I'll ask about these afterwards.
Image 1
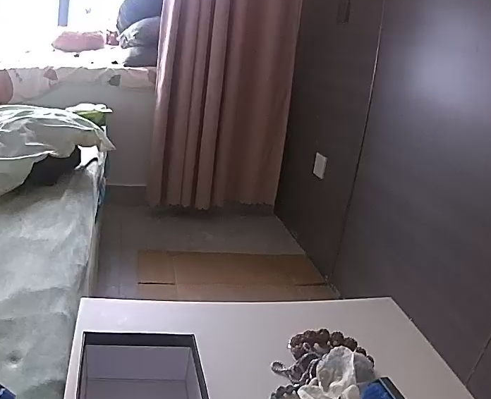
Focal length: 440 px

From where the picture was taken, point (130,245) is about 1.64 m away.
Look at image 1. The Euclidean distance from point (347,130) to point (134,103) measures 0.95 m.
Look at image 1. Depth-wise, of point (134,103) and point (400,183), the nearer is point (400,183).
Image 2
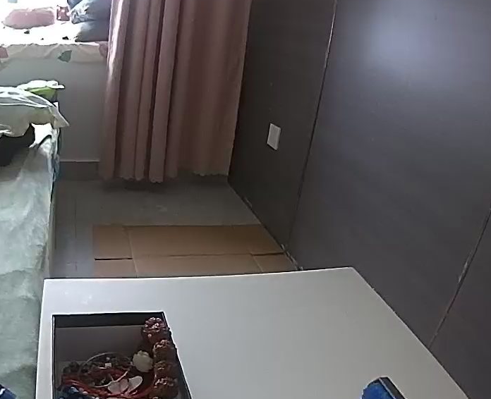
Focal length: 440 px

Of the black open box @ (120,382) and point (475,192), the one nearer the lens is the black open box @ (120,382).
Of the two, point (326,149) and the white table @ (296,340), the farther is point (326,149).
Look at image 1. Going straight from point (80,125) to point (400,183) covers 0.86 m.
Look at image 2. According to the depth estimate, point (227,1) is 1.75 m from the camera.
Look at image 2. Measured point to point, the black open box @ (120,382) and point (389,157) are 0.93 m apart.
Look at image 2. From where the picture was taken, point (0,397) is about 0.09 m away.
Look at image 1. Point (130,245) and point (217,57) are 0.85 m apart.
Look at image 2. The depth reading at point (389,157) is 1.09 m.
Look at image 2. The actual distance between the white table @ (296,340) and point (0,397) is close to 0.42 m.
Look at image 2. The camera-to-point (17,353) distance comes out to 0.37 m.
